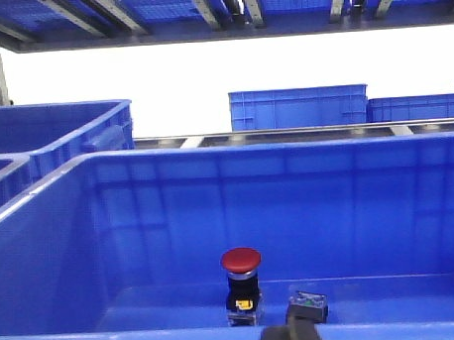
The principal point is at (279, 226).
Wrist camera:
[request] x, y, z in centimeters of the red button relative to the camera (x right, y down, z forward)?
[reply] [-3.8, 3.2, 46.2]
